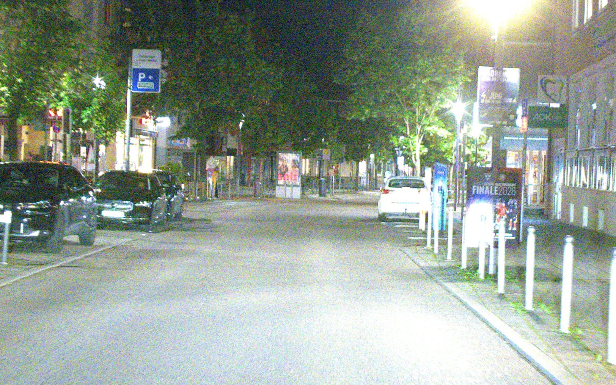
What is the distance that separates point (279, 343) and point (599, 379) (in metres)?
3.08

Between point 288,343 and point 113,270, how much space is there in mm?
8559

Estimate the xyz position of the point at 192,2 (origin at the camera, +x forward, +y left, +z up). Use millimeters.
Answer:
(58204, 5189, 8435)

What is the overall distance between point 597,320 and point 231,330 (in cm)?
393

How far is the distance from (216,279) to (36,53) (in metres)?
12.0

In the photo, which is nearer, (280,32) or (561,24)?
(561,24)

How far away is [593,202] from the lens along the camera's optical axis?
123 ft

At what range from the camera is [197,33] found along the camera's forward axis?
188ft

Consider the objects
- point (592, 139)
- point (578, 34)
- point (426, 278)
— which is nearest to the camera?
point (426, 278)

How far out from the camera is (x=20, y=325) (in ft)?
40.7

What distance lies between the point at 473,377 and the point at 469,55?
51279mm

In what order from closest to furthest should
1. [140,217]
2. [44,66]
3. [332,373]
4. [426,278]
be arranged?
[332,373] → [426,278] → [44,66] → [140,217]

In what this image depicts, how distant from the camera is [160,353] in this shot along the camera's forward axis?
10.7 m

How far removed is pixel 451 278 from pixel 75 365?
9994 mm

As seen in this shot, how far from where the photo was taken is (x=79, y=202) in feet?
72.6

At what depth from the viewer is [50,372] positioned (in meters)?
9.53

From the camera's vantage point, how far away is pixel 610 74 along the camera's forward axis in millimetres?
35103

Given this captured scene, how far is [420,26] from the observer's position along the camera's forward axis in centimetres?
5782

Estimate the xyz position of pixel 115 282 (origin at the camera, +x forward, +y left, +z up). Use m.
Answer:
(17.28, 2.55, -1.19)

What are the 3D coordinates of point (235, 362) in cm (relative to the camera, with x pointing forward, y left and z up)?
(1024, 57, -133)

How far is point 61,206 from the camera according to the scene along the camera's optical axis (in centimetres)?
2155

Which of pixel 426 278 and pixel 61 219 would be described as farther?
pixel 61 219

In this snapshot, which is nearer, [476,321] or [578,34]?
[476,321]
